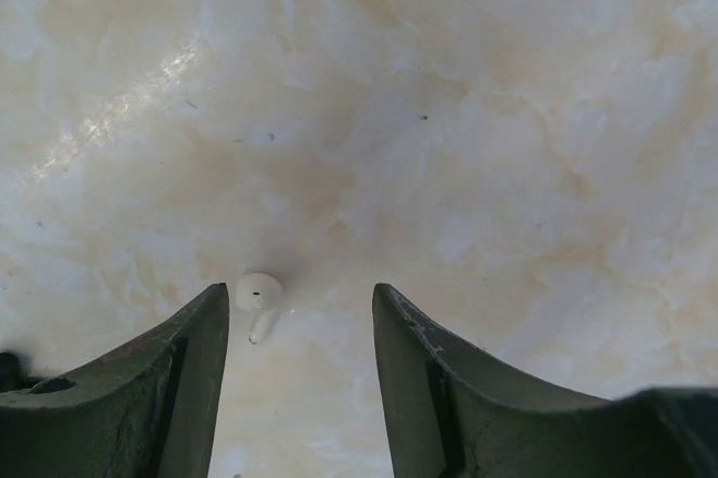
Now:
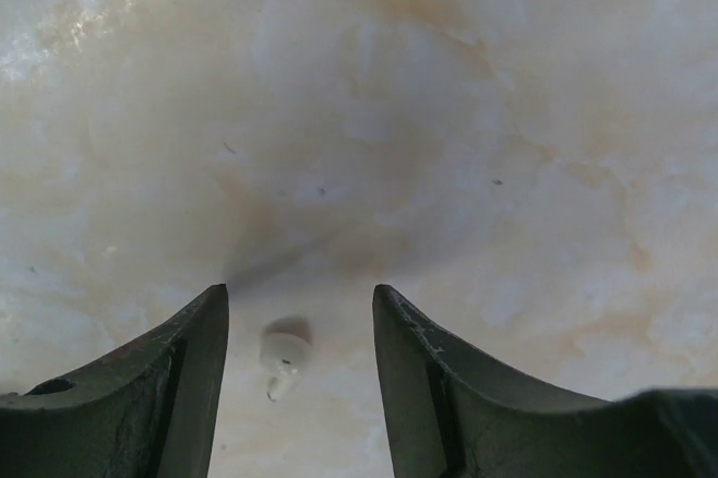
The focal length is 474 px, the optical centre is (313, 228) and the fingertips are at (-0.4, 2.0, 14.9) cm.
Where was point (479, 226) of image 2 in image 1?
[416, 160]
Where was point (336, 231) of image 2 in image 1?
[290, 172]
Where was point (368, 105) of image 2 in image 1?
[299, 57]
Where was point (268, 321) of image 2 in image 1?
[242, 262]
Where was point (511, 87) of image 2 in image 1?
[417, 32]
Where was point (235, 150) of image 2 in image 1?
[196, 105]
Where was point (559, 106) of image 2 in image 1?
[463, 45]
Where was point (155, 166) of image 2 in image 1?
[134, 124]
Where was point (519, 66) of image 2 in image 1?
[420, 13]
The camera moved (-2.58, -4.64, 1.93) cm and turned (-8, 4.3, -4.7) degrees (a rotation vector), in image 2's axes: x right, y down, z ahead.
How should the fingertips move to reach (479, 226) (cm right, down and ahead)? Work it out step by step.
Match in image 1: (416, 160)
Lens distortion: small
With the camera's turn undone = (416, 160) rotated by (8, -4.3, 4.7) degrees = (390, 100)
Parallax in y = 100 - 226 = -126 px
Pixels from centre = 100 - 228 = -128 px
Depth = (focal length · move down - pixels from centre · move ahead) / parallax = (474 · (-4.64) - (-128) · 1.93) / (-126) = (-2199.36 - (-247.04)) / (-126) = -1952.32 / (-126) = 15.5 cm
Right of the camera = (x - centre x) · depth / focal length = (479 - 313) · 15.5 / 474 = 5.4 cm
Down from the camera = (y - centre y) · depth / focal length = (226 - 228) · 15.5 / 474 = -0.1 cm
From the fingertips = (right, down, depth) - fingertips = (5.4, -0.1, 15.5) - (-0.4, 2.0, 14.9) = (5.8, -2.1, 0.6) cm
Between the fingers? no
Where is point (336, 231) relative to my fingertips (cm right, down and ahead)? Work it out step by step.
Match in image 1: (290, 172)
Lens distortion: small
With the camera's turn undone = (290, 172) rotated by (8, -4.3, 4.7) degrees = (261, 100)
Parallax in y = 100 - 231 = -131 px
Pixels from centre = 100 - 228 = -128 px
Depth = (focal length · move down - pixels from centre · move ahead) / parallax = (474 · (-4.64) - (-128) · 1.93) / (-131) = (-2199.36 - (-247.04)) / (-131) = -1952.32 / (-131) = 14.9 cm
Right of the camera = (x - centre x) · depth / focal length = (336 - 313) · 14.9 / 474 = 0.7 cm
Down from the camera = (y - centre y) · depth / focal length = (231 - 228) · 14.9 / 474 = 0.1 cm
From the fingertips = (right, down, depth) - fingertips = (0.7, 0.1, 14.9) - (-0.4, 2.0, 14.9) = (1.1, -1.9, 0.0) cm
Between the fingers? maybe
